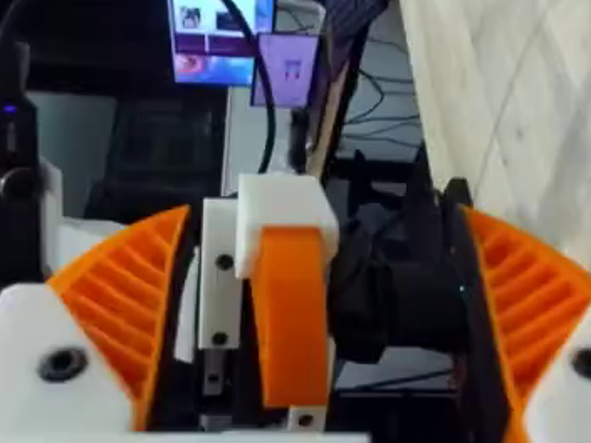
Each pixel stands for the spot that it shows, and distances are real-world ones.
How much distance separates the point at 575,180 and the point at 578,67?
63 millimetres

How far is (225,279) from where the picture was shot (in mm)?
264

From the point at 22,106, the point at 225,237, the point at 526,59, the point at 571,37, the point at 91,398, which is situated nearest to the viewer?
the point at 91,398

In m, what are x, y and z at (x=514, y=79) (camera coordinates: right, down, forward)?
(0.151, -0.098, 0.414)

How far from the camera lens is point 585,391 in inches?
4.88

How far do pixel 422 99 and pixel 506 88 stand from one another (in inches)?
8.23

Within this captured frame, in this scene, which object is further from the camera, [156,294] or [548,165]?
[548,165]

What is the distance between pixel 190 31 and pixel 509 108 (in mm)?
1550

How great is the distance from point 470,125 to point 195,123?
91.75 inches

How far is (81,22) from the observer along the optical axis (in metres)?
2.496

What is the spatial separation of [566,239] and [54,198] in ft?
0.910

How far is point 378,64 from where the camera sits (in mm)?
1512

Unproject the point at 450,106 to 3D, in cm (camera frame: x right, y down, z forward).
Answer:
(13.9, -10.3, 54.3)

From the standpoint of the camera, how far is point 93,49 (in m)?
2.498

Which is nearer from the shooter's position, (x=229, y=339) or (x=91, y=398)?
(x=91, y=398)

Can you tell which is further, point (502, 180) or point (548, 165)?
point (502, 180)

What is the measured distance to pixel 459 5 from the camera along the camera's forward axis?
536mm

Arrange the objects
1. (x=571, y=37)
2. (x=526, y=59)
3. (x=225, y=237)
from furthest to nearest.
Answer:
(x=526, y=59), (x=571, y=37), (x=225, y=237)

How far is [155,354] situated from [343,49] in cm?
106.8

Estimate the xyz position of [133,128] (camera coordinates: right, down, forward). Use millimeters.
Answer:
(-705, -409, 2698)

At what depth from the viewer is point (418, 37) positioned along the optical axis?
0.663 meters

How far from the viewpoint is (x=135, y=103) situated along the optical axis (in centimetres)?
269.0

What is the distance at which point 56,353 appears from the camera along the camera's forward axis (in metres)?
0.144
